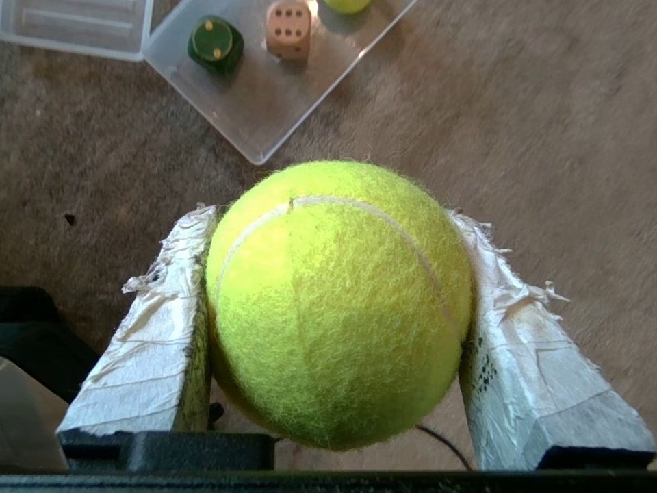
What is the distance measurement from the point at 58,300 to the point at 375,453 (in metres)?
0.47

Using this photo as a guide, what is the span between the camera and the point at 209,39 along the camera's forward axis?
0.48m

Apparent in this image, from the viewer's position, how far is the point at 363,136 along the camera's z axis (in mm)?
553

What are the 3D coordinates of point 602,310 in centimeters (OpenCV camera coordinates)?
(36.0, 8.5, 60.8)

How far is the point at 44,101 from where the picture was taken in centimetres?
51.4

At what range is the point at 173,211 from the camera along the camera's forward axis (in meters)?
0.54

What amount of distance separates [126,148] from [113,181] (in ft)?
0.15

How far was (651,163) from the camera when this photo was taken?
0.59 meters

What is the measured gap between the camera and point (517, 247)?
1.913 ft

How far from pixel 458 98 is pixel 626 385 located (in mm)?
448

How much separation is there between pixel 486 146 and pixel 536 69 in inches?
4.30

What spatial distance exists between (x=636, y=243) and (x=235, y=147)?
530 mm

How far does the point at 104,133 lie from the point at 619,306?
0.70 m

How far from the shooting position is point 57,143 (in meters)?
0.52

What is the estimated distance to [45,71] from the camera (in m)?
0.51

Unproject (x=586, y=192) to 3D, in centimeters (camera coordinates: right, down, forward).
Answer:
(32.6, -6.8, 58.6)

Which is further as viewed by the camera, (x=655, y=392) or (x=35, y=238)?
(x=655, y=392)

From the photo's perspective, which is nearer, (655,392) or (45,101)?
(45,101)

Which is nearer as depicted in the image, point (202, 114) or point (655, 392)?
point (202, 114)

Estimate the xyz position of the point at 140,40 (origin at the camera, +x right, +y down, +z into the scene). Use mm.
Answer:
(-226, -248, 512)

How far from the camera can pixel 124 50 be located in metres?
0.51
